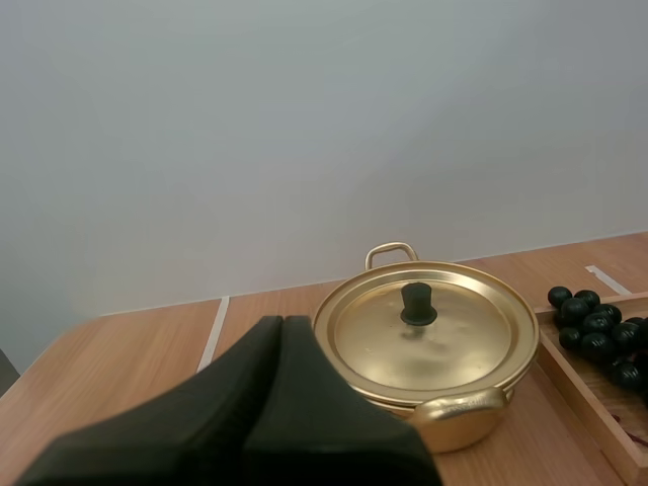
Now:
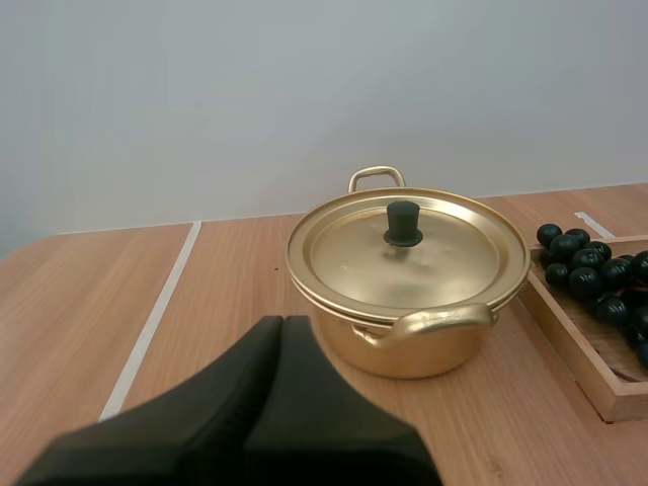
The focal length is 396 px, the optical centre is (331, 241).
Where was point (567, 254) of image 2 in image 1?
[579, 317]
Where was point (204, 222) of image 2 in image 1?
[231, 297]
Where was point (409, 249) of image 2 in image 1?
[425, 328]
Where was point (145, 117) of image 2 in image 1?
[176, 208]
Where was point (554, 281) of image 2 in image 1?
[568, 346]
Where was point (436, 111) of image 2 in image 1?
[441, 182]
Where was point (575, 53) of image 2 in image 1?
[565, 121]
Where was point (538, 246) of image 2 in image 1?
[550, 308]
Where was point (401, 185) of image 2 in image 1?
[414, 259]
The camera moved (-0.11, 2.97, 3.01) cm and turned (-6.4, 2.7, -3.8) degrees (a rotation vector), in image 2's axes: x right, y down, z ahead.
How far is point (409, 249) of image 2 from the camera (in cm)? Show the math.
Same point in image 1: (425, 328)
Lens distortion: small
With the camera's turn undone = (425, 328) rotated by (6.4, -2.7, 3.8) degrees = (400, 287)
Shift in y = 287 - 249 = 38 px
Pixels from centre = 287 - 241 = 46 px
Depth = (focal length * move down - pixels from centre * move ahead) / shift = (396 * 2.97 - 46 * 3.01) / 38 = (1176.12 - 138.46) / 38 = 1037.66 / 38 = 27.3 cm
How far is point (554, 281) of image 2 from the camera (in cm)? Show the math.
Same point in image 1: (568, 346)
Lens distortion: small
With the camera's turn undone = (568, 346) rotated by (6.4, -2.7, 3.8) degrees = (532, 312)
Shift in y = 312 - 281 = 31 px
Pixels from centre = 312 - 241 = 71 px
Depth = (focal length * move down - pixels from centre * move ahead) / shift = (396 * 2.97 - 71 * 3.01) / 31 = (1176.12 - 213.71) / 31 = 962.41 / 31 = 31.0 cm
